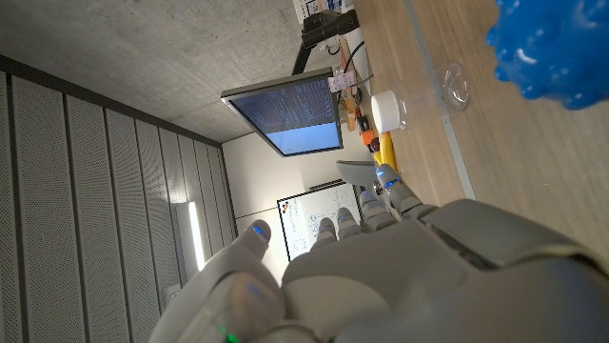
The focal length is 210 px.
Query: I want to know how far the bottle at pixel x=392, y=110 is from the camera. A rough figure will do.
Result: About 20 cm
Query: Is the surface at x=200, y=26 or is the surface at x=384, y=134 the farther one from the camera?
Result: The surface at x=200, y=26
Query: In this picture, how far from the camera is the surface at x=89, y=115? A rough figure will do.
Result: About 126 cm
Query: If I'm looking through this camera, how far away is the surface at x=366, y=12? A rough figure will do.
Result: About 45 cm
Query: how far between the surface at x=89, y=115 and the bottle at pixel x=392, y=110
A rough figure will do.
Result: About 176 cm
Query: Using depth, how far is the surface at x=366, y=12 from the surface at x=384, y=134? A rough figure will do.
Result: About 32 cm
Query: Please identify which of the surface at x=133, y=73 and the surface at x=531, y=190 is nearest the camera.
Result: The surface at x=531, y=190
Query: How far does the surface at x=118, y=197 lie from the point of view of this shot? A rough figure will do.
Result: About 131 cm
